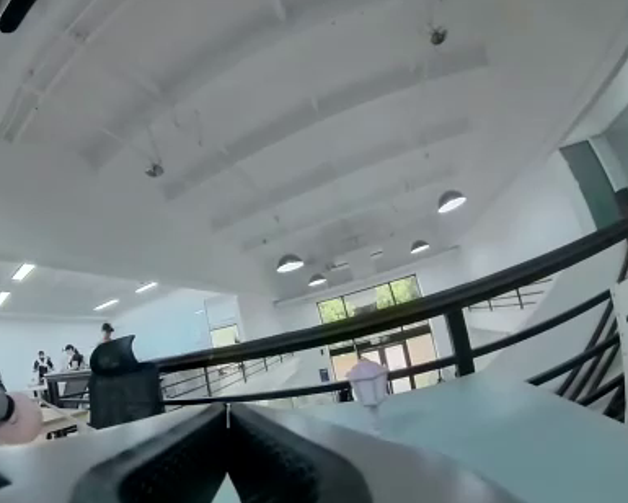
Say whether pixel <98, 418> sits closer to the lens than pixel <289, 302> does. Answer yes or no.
Yes.
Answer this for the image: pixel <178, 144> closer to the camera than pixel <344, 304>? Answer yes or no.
Yes.
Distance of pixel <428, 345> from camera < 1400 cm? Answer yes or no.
Yes.
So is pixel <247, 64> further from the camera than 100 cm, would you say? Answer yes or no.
Yes.
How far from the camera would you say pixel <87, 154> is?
216 cm.
